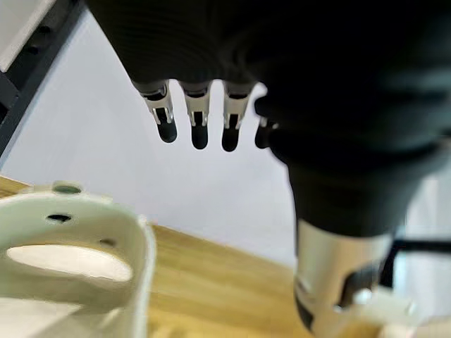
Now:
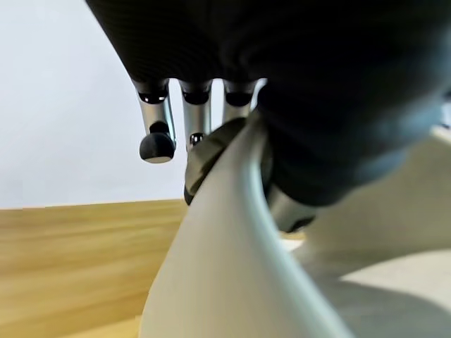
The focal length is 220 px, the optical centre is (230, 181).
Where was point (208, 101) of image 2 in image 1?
on the gripper
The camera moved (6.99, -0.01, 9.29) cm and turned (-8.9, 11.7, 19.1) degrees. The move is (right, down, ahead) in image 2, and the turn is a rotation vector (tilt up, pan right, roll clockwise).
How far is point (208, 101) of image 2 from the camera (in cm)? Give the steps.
Match in image 1: it moves with the camera, so can't triangulate
Estimated depth ≈ 11.3 cm
